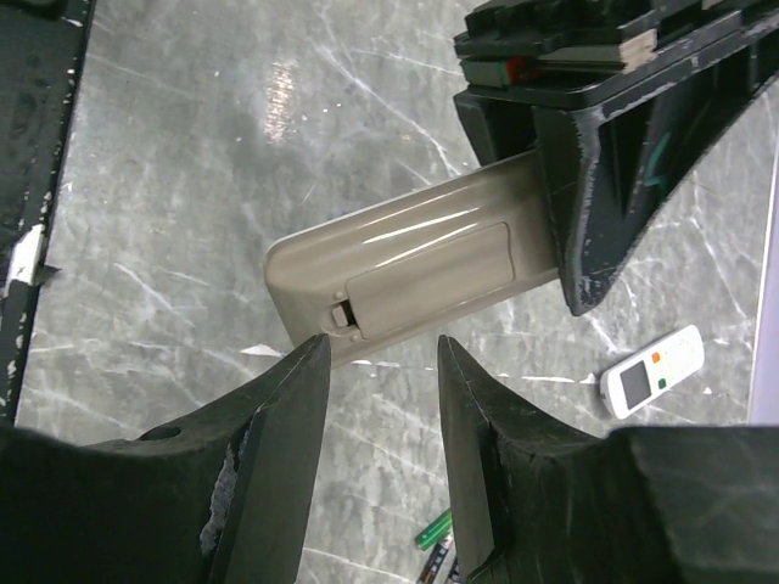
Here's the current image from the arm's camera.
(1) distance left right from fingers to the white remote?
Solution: The lateral move that lines the hand up with the white remote is 233 mm to the right.
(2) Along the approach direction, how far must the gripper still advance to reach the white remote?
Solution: The axial distance from the jaws to the white remote is 141 mm.
